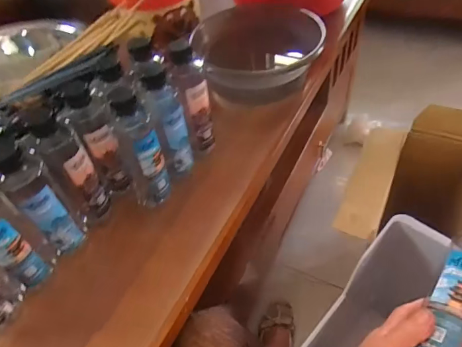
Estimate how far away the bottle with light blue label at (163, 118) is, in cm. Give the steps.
Edge pixels: (147, 62), (188, 172)
Actual size ≈ 16.0 cm
Apparent size = √((188 − 147)² + (172 − 62)²) = 117 px
Focal length ≈ 370 px
Distance from the camera = focal length × actual size ÷ apparent size = 370 × 16.0 ÷ 117 = 50.6 cm
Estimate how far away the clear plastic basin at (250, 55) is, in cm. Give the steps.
Edge pixels: (189, 43), (324, 43)
Actual size ≈ 25.2 cm
Apparent size = 324 − 189 = 135 px
Distance from the camera = focal length × actual size ÷ apparent size = 370 × 25.2 ÷ 135 = 69.1 cm
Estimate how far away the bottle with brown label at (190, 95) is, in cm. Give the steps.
Edge pixels: (175, 40), (212, 148)
Actual size ≈ 16.6 cm
Apparent size = √((212 − 175)² + (148 − 40)²) = 114 px
Distance from the camera = focal length × actual size ÷ apparent size = 370 × 16.6 ÷ 114 = 53.9 cm
